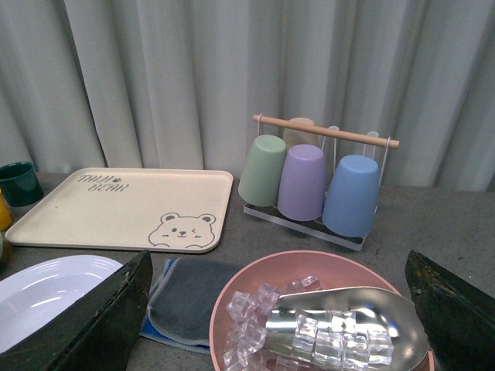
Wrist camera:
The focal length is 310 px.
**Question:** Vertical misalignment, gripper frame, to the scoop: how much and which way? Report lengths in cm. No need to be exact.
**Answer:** down: 20

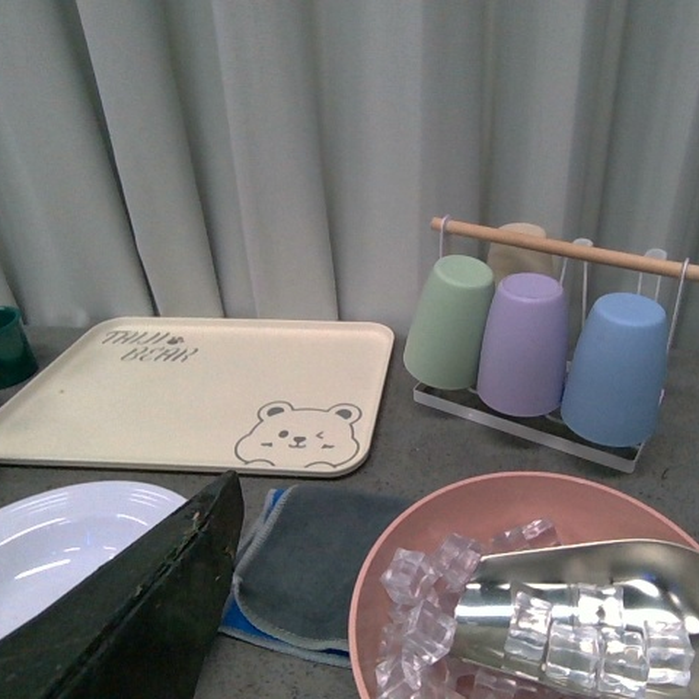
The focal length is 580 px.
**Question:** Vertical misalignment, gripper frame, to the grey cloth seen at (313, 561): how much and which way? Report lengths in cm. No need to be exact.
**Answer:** down: 27

